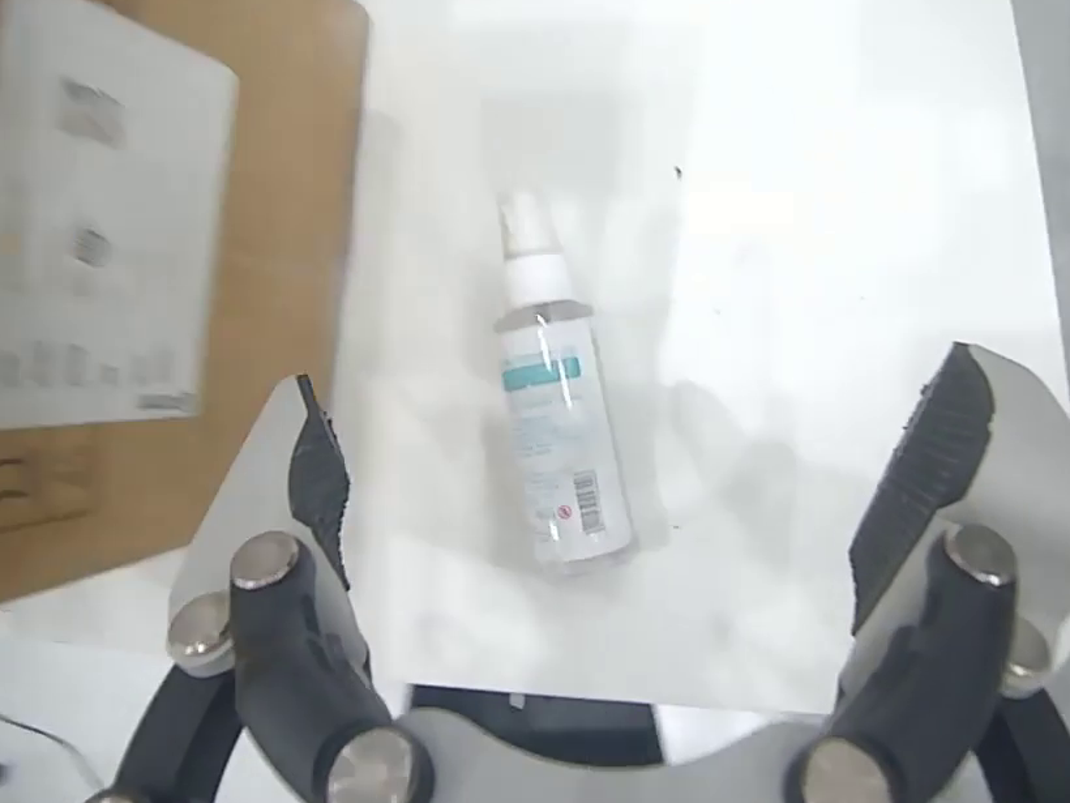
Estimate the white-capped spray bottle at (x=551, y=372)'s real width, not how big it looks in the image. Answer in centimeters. 3.6 centimeters
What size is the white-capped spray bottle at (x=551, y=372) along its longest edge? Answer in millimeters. 151 millimeters
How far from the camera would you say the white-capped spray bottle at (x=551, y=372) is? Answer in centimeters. 23.6 centimeters
